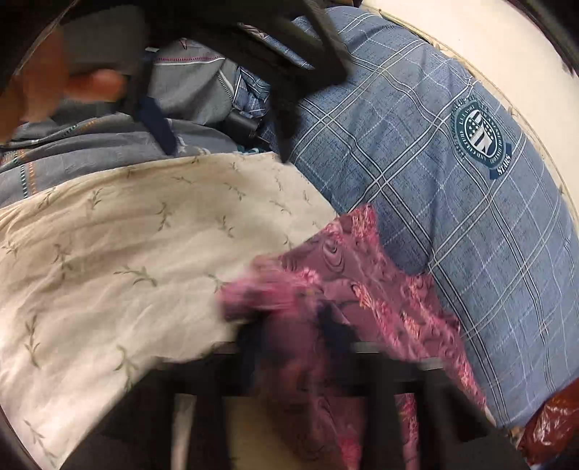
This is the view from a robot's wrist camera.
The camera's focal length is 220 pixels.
Find the depth of point 455,115. Answer in meters. Digits only.
0.246

Is point 201,327 in front of point 334,139, as seen from the camera? (yes/no)
Yes

Find the real distance, not the image one, between point 334,139 and point 201,327. Answer in meters. Digits only.
0.301

need distance point 316,171 to point 481,257
Answer in meters. Digits only.
0.301

